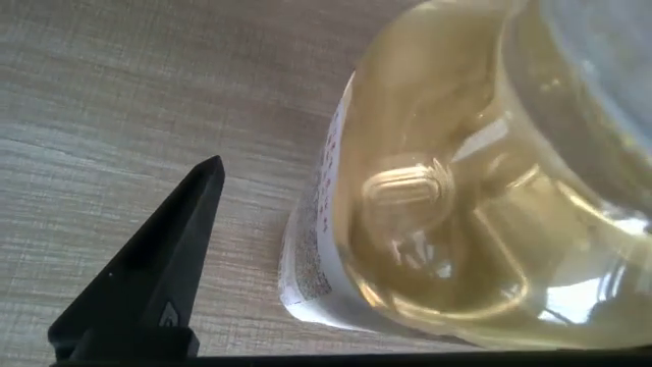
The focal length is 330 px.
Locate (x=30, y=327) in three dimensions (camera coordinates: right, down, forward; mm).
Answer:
(-130, 64, 144)

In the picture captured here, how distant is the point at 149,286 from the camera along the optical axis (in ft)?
0.234

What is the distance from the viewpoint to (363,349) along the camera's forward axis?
18.1 cm

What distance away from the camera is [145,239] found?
8.2 cm

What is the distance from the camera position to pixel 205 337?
16.2 centimetres

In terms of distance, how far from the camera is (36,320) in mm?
146

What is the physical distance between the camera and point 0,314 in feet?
0.469

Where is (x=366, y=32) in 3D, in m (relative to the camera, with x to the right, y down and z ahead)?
(0.030, -0.110, 0.241)

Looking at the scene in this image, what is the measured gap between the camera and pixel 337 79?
0.223 meters

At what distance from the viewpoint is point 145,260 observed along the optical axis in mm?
77

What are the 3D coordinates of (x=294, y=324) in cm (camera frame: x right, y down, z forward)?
(-1.6, 7.6, 17.7)

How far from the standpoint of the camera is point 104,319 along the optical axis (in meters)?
0.064
